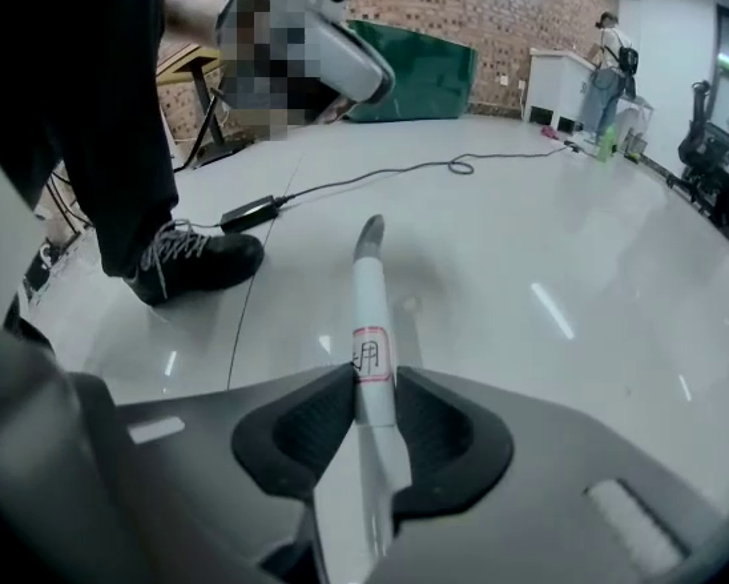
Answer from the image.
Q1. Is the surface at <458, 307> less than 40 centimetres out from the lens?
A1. yep

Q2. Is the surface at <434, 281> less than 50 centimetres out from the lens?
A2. yep

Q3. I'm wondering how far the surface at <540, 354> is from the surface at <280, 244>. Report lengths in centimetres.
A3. approximately 37.6 centimetres

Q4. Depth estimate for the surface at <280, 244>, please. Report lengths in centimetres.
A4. approximately 30.6 centimetres

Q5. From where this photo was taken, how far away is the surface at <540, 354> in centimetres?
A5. approximately 15.9 centimetres

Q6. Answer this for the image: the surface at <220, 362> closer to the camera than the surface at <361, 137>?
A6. yep

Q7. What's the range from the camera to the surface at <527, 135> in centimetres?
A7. approximately 73.6 centimetres

